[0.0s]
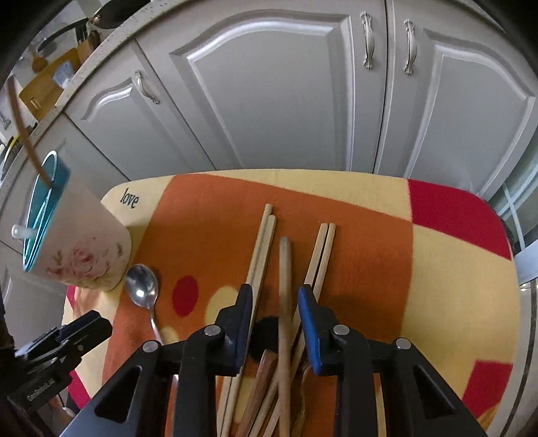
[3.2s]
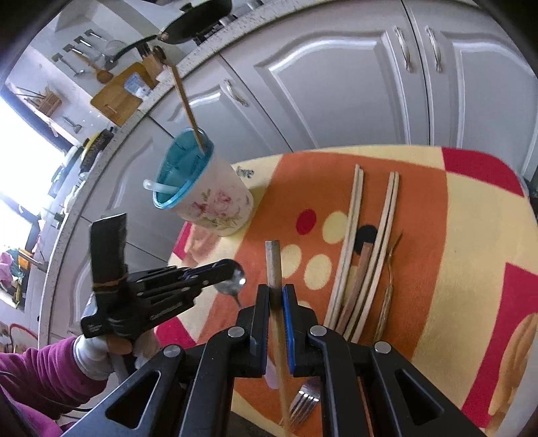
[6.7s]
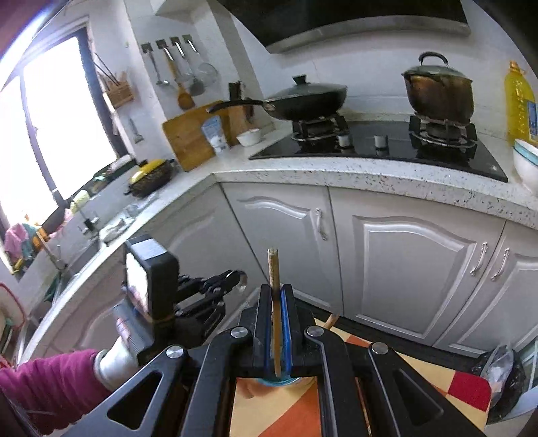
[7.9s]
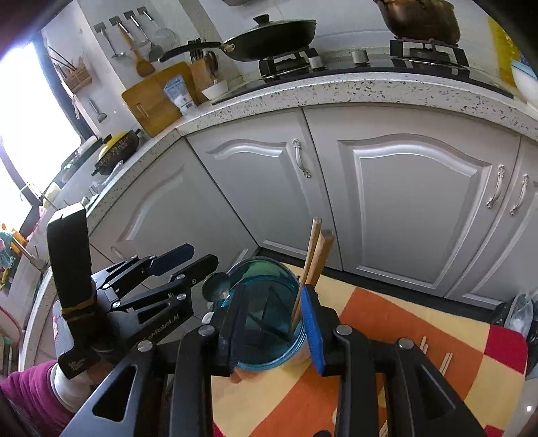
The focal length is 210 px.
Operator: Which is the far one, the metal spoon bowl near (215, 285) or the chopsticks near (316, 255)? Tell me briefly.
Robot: The metal spoon bowl sits farther back.
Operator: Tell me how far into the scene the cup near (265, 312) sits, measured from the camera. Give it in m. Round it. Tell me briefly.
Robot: Estimated at 0.25 m.
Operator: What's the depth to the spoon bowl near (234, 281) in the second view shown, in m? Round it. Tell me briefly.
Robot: Around 0.25 m.
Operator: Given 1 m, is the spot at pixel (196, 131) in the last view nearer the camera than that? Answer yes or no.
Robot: Yes.
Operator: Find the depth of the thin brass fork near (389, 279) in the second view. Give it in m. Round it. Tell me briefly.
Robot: Roughly 0.17 m from the viewpoint.
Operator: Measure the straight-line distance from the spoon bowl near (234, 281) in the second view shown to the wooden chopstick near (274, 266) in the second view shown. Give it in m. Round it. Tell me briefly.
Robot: I get 0.14 m.
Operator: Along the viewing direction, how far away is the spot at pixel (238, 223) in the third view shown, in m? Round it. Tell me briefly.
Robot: I'd say 0.89 m.
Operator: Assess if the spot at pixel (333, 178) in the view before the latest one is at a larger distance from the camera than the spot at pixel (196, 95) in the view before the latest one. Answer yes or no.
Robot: No.
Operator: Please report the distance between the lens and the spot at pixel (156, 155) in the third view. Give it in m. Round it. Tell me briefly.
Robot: 1.00 m from the camera.
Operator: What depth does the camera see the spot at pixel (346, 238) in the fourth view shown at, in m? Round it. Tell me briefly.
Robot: The camera is 0.64 m from the spot at pixel (346, 238) in the fourth view shown.
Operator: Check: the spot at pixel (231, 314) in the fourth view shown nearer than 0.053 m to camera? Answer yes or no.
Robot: No.
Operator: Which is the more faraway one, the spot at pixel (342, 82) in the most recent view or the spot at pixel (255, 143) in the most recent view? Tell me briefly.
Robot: the spot at pixel (255, 143) in the most recent view
